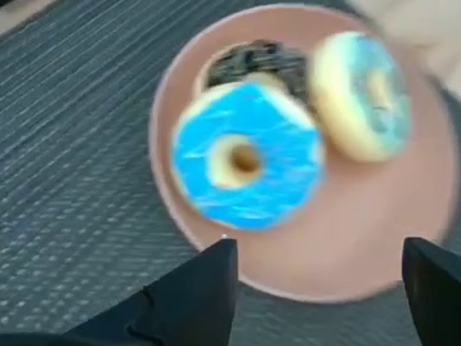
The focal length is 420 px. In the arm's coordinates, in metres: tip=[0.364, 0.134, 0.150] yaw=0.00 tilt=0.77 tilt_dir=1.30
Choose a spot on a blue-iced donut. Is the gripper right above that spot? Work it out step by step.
Blue-iced donut: pixel (247, 145)
Going straight down, the gripper lands at: (241, 312)
Gap right in the picture: about -0.010 m
Gap up in the picture: about 0.075 m
Picture right, in the arm's axes = (cos(yaw), sin(yaw)) = (cos(0.00), sin(0.00)) = (1.000, 0.000)
Picture up, in the arm's axes = (-sin(yaw), cos(yaw)) = (0.000, 1.000)
Move = gap right * picture right + gap up * picture up = -0.010 * (1.000, 0.000) + 0.075 * (0.000, 1.000) = (-0.010, 0.075) m
Target = tip + move = (0.364, 0.134) + (-0.010, 0.075) = (0.354, 0.209) m
Distance to move = sqrt((-0.010)^2 + 0.075^2) = 0.076 m
Lined up (within 0.02 m)? 0.076 >= 0.02, so no
